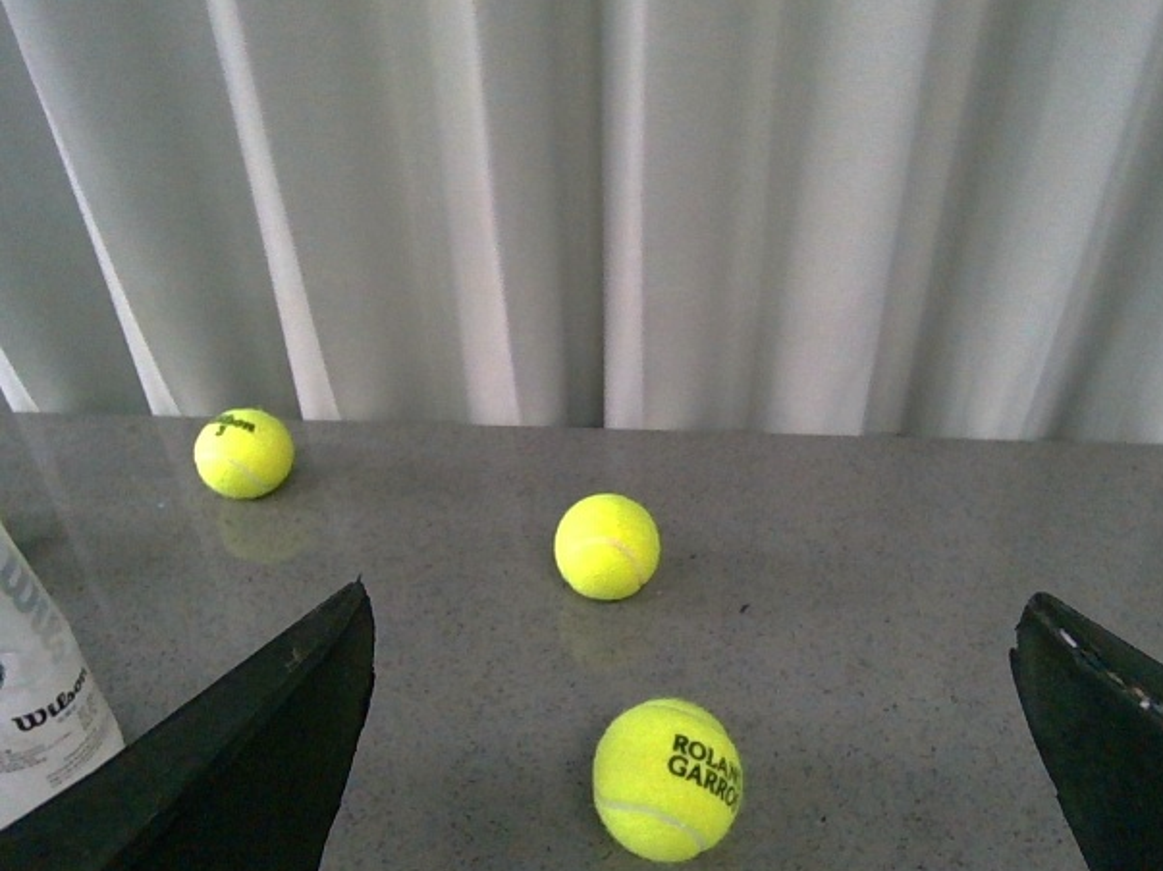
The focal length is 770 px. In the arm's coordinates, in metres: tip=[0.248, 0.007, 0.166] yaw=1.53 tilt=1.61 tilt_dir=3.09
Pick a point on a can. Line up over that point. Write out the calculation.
Can: at (39, 700)
Where the gripper would land: below the image
Gap right in the image ≈ -0.249 m
Gap up in the image ≈ 0.147 m
Image right, in the arm's axes = (cos(yaw), sin(yaw)) = (cos(1.53), sin(1.53)) = (0.041, 0.999)
Image up, in the arm's axes = (-sin(yaw), cos(yaw)) = (-0.999, 0.041)
Move = gap right × image right + gap up × image up = -0.249 × (0.041, 0.999) + 0.147 × (-0.999, 0.041) = (-0.157, -0.243) m
Goal = tip + move = (0.248, 0.007) + (-0.157, -0.243) = (0.091, -0.236) m
Length of the move = √((-0.157)² + (-0.243)²) = 0.289 m
Lined up before the move (within 0.02 m)? 0.289 ≥ 0.02, so no
